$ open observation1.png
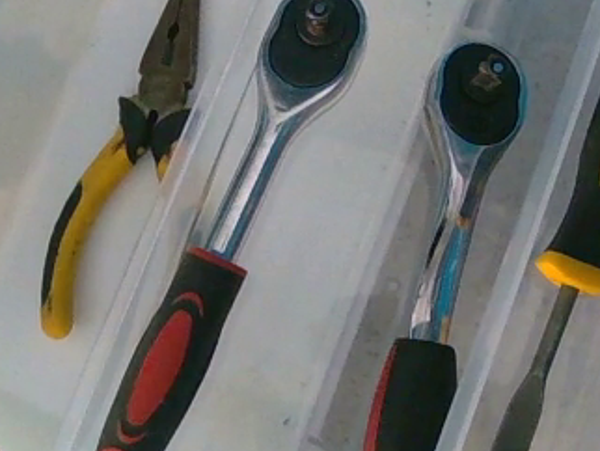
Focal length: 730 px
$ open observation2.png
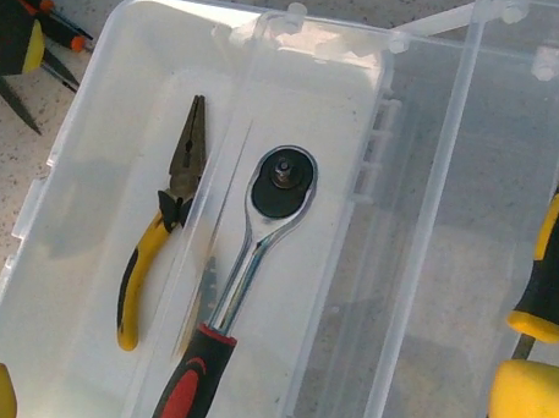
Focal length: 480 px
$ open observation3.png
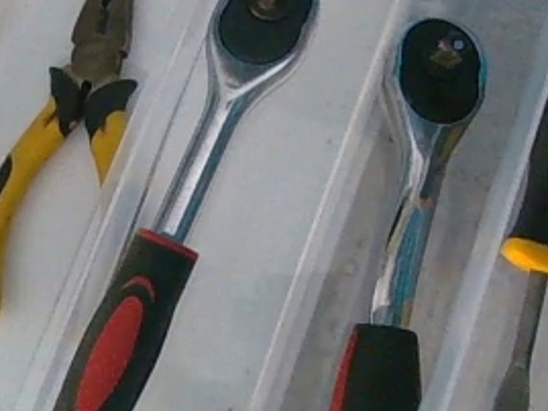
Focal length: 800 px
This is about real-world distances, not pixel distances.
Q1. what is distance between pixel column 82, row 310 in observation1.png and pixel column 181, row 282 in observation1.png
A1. Roughly 4.1 inches

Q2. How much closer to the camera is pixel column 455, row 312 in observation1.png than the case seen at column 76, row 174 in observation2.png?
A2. 2.2 inches

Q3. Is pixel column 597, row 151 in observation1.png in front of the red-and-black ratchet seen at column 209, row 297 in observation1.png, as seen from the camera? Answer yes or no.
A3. Yes

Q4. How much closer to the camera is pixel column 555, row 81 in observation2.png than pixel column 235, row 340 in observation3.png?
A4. 3.7 inches

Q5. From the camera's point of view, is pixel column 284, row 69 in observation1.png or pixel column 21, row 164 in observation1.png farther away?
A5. Pixel column 21, row 164 in observation1.png

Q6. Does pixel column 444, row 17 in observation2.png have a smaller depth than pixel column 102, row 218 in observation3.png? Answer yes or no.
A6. Yes

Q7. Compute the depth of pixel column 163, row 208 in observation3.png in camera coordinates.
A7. Roughly 8.3 inches

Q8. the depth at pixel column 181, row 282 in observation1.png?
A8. Roughly 7.6 inches

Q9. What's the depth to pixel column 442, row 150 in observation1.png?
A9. Roughly 7.7 inches

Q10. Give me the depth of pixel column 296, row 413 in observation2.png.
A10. Roughly 10.3 inches

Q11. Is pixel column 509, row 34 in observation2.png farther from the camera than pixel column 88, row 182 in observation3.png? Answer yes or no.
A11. No

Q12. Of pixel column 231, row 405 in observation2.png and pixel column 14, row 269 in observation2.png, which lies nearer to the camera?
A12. Pixel column 14, row 269 in observation2.png

